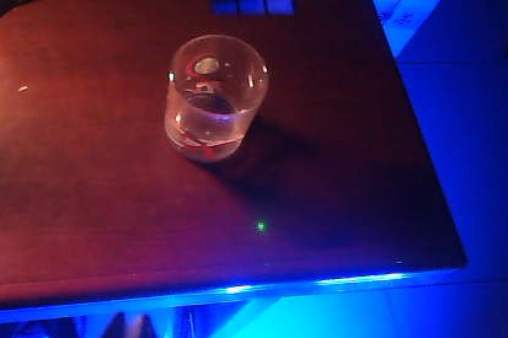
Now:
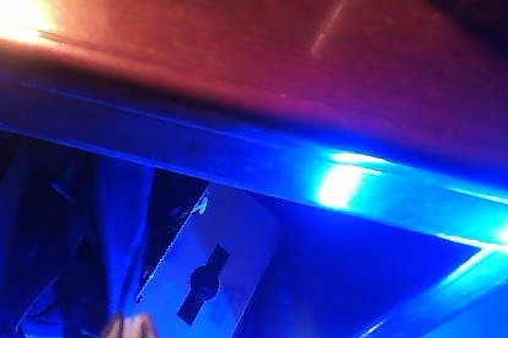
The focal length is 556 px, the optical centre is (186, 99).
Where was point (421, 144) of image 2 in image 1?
[212, 277]
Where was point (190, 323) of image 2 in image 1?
hidden
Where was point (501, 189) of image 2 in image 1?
[258, 286]
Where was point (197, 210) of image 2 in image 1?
hidden
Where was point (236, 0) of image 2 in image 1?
[95, 209]
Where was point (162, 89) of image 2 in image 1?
[66, 294]
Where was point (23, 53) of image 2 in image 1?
out of view
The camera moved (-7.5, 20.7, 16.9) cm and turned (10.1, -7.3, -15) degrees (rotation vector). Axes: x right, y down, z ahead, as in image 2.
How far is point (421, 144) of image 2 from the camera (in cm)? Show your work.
In image 1: (212, 277)
Lens distortion: small
Corrected for the turn = (212, 277) rotated by (-10.1, 7.3, 15) degrees = (223, 404)
Parallax in y = 404 - 144 = 260 px
Pixels from centre = 404 - 99 = 305 px
Depth = (focal length * move down - pixels from centre * move ahead) / parallax = (556 * 20.7 - 305 * 16.9) / 260 = (11509.2 - 5154.5) / 260 = 6354.7 / 260 = 24.4 cm
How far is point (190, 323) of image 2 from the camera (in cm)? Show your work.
In image 1: hidden, so can't triangulate
Estimated depth ~ 79.8 cm
